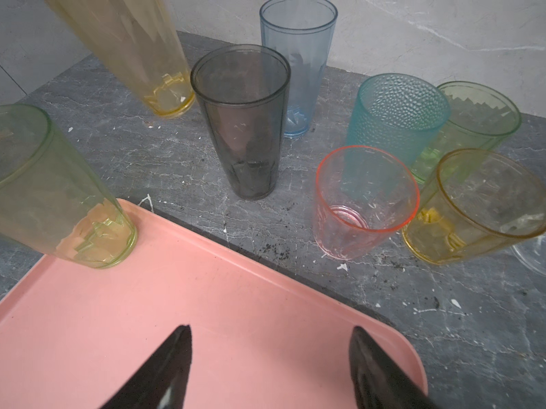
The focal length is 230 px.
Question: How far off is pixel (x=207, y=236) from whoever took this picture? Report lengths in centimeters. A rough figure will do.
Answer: approx. 27 centimeters

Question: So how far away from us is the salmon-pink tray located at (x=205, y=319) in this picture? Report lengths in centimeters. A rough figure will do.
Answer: approx. 22 centimeters

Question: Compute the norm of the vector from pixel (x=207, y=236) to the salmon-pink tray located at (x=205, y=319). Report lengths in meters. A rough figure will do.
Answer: approx. 0.08 meters

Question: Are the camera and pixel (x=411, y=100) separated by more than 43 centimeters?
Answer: nope

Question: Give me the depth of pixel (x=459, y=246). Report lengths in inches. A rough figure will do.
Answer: approx. 8 inches

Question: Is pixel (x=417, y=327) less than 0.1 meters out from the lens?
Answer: nope

